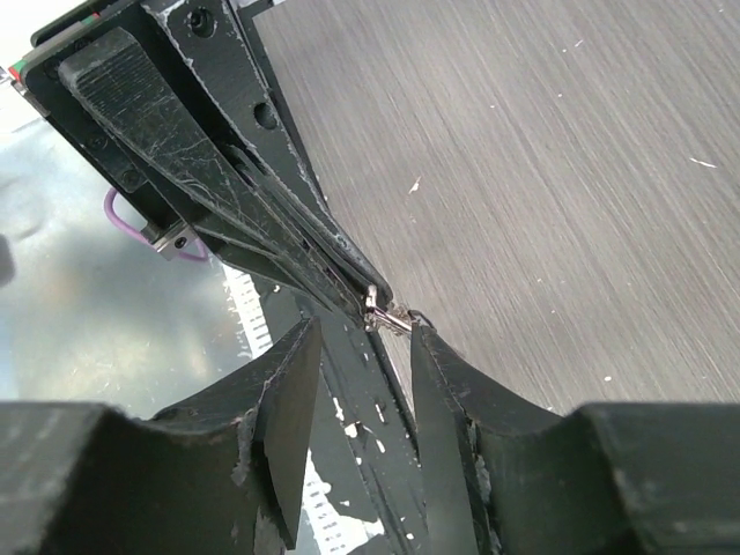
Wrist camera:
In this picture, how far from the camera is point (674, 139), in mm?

462

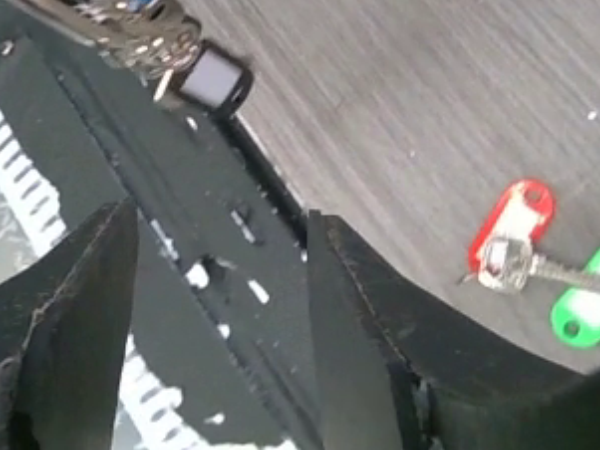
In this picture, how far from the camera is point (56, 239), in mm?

421

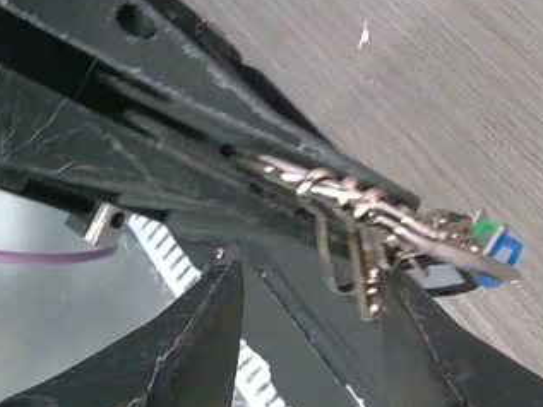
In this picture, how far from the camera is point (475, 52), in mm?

439

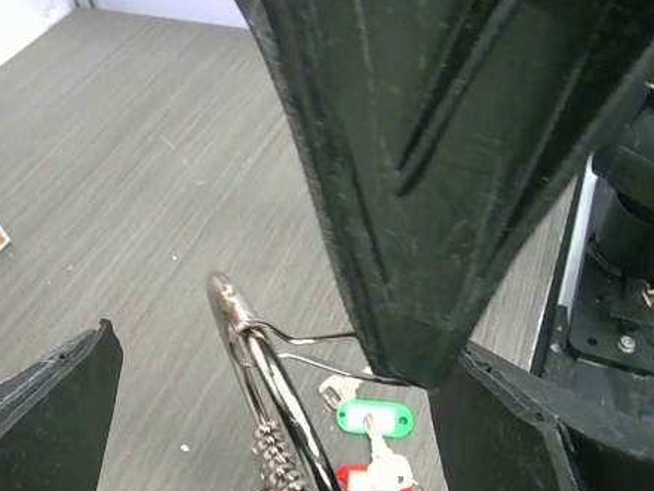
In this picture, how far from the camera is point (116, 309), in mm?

448

